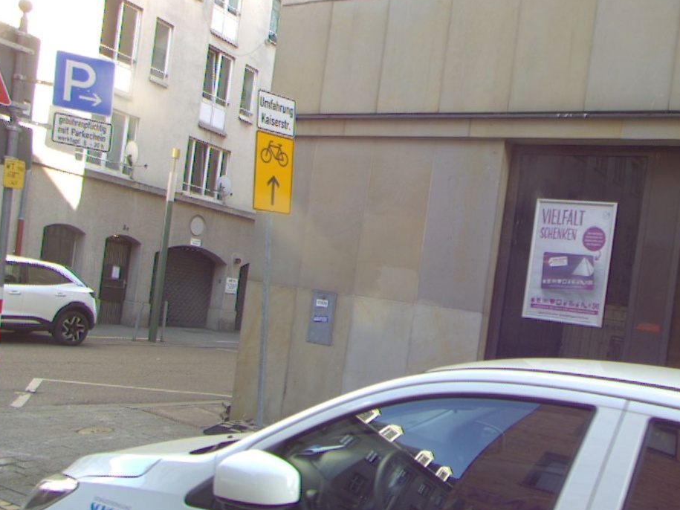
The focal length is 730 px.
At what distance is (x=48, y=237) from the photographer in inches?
750

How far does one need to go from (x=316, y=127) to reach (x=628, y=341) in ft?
10.6

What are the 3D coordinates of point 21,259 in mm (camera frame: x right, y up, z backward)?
(-7096, -166, -18079)

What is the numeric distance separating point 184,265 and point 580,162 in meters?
18.6

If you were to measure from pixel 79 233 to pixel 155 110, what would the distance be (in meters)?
3.83

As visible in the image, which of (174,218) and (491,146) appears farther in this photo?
(174,218)

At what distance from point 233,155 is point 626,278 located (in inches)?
763

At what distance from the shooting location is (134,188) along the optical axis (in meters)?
20.4

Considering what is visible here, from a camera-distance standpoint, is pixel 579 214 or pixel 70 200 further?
pixel 70 200

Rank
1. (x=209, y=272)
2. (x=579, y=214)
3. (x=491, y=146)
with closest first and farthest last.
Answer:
(x=579, y=214) → (x=491, y=146) → (x=209, y=272)

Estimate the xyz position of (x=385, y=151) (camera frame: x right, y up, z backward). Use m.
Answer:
(0.39, 0.82, -6.17)

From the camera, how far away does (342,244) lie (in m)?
6.33

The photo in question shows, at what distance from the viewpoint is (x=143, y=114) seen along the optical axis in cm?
2053

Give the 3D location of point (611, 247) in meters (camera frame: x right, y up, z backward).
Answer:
(1.92, 0.06, -5.01)

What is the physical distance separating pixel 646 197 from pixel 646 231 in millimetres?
233

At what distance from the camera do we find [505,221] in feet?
18.2

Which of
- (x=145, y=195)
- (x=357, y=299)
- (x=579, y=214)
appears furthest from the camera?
(x=145, y=195)

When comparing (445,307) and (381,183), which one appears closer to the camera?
(445,307)

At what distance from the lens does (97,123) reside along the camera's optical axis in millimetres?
6126

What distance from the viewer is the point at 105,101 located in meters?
6.14

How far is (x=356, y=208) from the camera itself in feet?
20.6

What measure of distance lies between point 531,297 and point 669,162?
4.42ft

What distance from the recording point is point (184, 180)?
21.8 m
